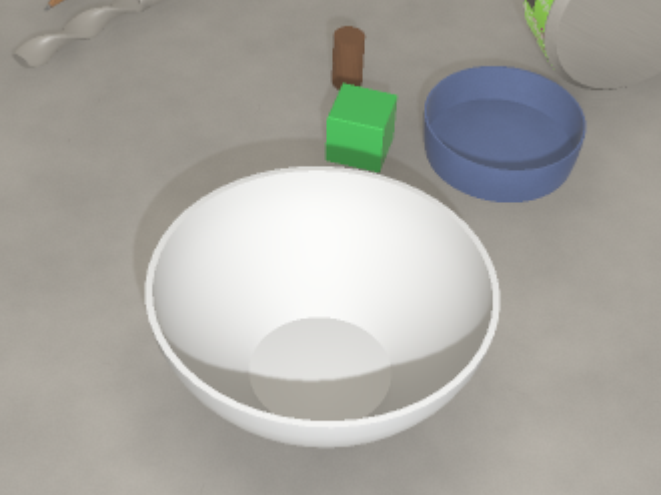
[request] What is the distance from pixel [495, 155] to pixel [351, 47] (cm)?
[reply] approx. 8.2 centimetres
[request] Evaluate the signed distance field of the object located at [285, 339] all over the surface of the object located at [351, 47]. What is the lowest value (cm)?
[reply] approx. 11.3 centimetres
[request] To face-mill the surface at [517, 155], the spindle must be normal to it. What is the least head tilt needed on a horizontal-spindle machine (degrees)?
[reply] approx. 90°
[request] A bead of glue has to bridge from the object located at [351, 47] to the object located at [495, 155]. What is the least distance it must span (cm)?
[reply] approx. 3.9 centimetres
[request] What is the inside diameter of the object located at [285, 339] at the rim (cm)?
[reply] approx. 11.9 centimetres
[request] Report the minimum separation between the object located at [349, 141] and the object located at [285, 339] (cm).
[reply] approx. 6.1 centimetres
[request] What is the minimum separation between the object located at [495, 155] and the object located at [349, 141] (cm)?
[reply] approx. 1.2 centimetres
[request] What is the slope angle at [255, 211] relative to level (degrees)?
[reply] approx. 67°
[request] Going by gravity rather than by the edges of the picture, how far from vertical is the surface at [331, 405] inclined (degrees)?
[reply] approx. 90°
